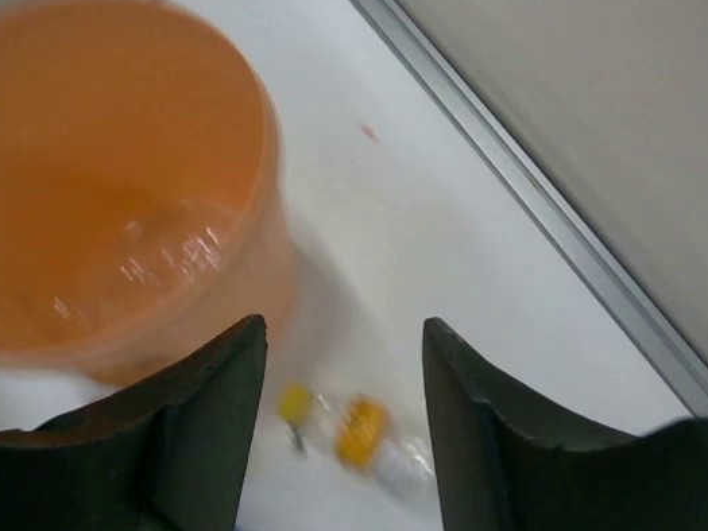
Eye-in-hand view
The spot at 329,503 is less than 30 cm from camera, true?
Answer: no
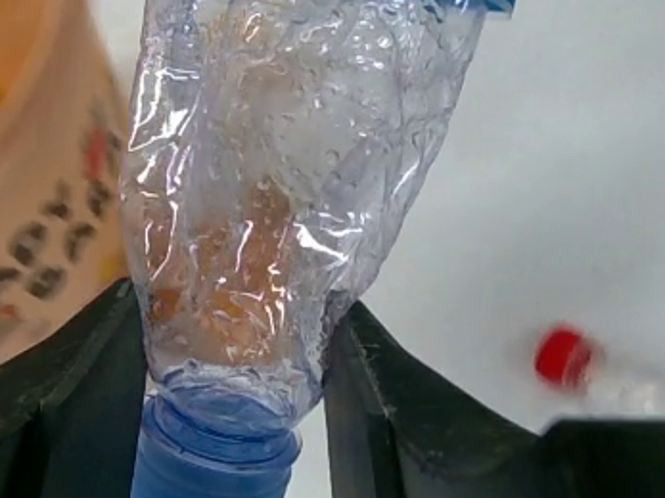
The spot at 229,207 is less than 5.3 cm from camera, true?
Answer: no
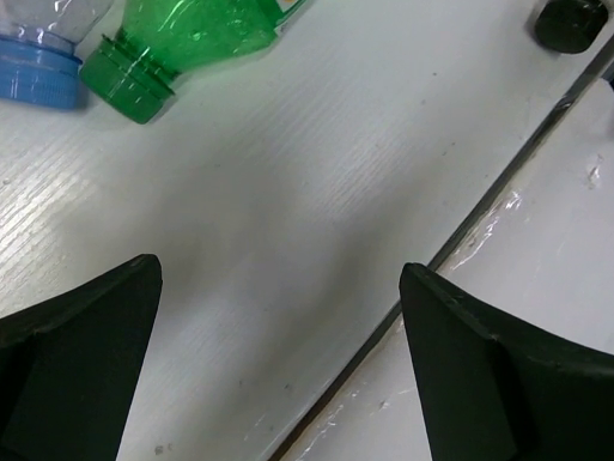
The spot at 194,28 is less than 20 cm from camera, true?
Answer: yes
